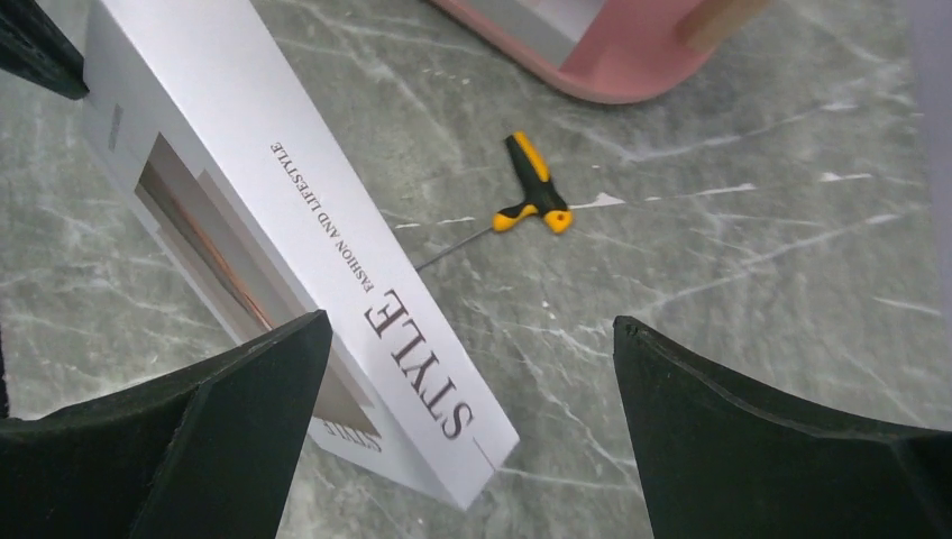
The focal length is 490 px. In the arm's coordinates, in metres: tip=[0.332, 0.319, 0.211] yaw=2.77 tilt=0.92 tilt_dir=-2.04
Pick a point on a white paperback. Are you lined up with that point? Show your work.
White paperback: pixel (216, 151)
Spot straight below the gripper: (442, 305)
Gap right in the picture ~ -0.080 m
Gap up in the picture ~ 0.057 m
Picture right, in the arm's axes = (cos(yaw), sin(yaw)) = (cos(2.77), sin(2.77)) = (-0.932, 0.363)
Picture up, in the arm's axes = (-sin(yaw), cos(yaw)) = (-0.363, -0.932)
Move = gap right * picture right + gap up * picture up = -0.080 * (-0.932, 0.363) + 0.057 * (-0.363, -0.932) = (0.054, -0.082) m
New position = tip + move = (0.332, 0.319) + (0.054, -0.082) = (0.386, 0.237) m
Distance to move = sqrt(0.054**2 + (-0.082)**2) = 0.098 m
Lined up (within 0.02 m)? 0.098 >= 0.02, so no
